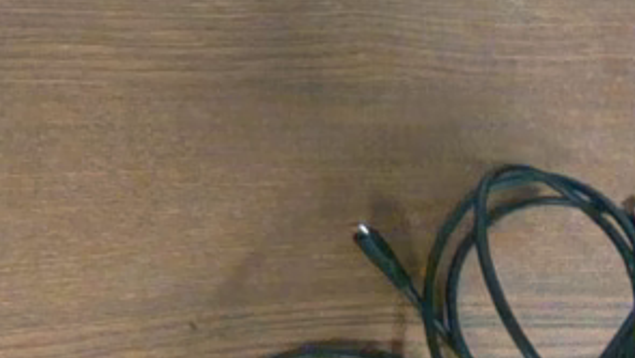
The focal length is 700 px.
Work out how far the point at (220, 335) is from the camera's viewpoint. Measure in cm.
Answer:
About 36.5 cm.
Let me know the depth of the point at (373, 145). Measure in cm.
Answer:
41.3 cm.
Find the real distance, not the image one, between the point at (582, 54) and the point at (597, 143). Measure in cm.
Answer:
That's roughly 5.7 cm.
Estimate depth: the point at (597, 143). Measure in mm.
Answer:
447 mm from the camera.
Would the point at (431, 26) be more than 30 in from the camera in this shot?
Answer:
no
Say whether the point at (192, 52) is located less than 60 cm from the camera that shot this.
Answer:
yes
